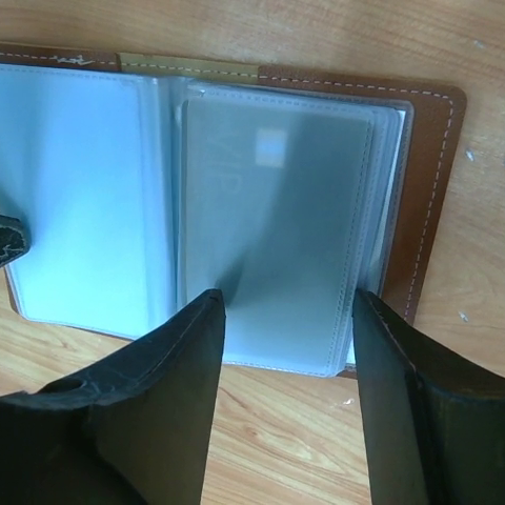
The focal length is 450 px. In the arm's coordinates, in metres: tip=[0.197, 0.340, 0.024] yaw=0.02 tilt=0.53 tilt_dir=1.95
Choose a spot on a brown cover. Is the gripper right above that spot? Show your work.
Brown cover: pixel (435, 99)
Spot straight below the gripper: (272, 297)
Offset right in the image: about 0.047 m
Offset up in the image: about 0.064 m
Image right, in the arm's axes = (cos(yaw), sin(yaw)) = (cos(0.02), sin(0.02)) = (1.000, 0.020)
Image up, in the arm's axes = (-sin(yaw), cos(yaw)) = (-0.020, 1.000)
Move = offset right * image right + offset up * image up = 0.047 * (1.000, 0.020) + 0.064 * (-0.020, 1.000) = (0.046, 0.065) m
New position = tip + move = (0.197, 0.340) + (0.046, 0.065) = (0.243, 0.405) m
Distance to move = sqrt(0.046^2 + 0.065^2) = 0.080 m
Lined up (within 0.02 m)? 0.080 >= 0.02, so no
